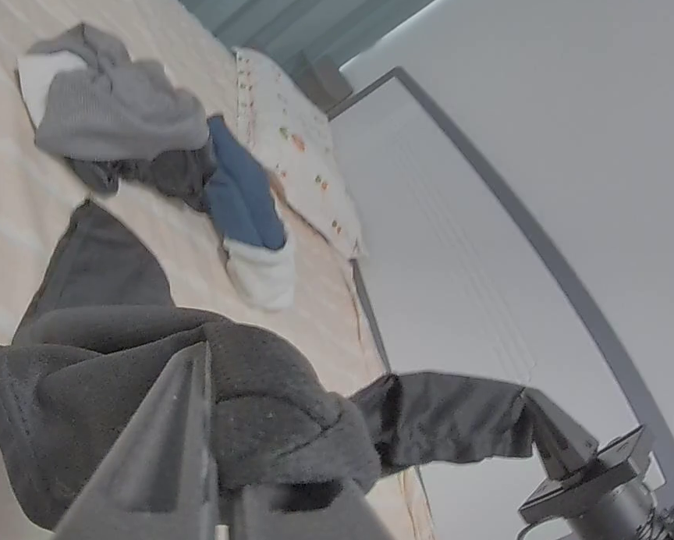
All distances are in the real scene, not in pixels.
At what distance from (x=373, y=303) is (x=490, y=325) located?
0.283 meters

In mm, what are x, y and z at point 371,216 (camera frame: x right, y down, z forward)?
(99, -146, 1160)

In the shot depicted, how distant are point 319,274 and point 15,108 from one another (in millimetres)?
697

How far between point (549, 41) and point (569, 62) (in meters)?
0.124

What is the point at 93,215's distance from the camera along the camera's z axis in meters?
0.355

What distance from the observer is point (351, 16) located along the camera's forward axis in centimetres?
150.2

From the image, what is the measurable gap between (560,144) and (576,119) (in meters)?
0.088

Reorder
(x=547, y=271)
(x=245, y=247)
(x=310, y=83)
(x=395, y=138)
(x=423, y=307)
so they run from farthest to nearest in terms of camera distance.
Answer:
(x=310, y=83) → (x=395, y=138) → (x=423, y=307) → (x=547, y=271) → (x=245, y=247)

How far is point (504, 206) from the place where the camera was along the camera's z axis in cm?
97.2

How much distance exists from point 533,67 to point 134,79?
117.4cm

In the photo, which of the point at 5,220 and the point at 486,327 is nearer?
the point at 5,220

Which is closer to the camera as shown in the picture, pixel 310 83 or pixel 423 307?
pixel 423 307

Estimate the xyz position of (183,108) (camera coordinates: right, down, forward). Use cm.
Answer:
(-17.6, -18.6, 42.4)

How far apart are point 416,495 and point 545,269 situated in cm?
49.9

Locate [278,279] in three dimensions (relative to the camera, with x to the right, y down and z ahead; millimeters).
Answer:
(-80, 15, 579)

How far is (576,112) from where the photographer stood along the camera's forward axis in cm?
97.4

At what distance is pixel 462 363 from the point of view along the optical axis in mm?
866

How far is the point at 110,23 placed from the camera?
0.543 m

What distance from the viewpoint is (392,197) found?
3.784 ft

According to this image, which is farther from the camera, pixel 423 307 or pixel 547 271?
pixel 423 307

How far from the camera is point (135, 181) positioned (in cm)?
45.6

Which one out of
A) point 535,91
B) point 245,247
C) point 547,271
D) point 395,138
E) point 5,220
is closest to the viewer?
point 5,220

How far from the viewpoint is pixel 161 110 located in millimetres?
395
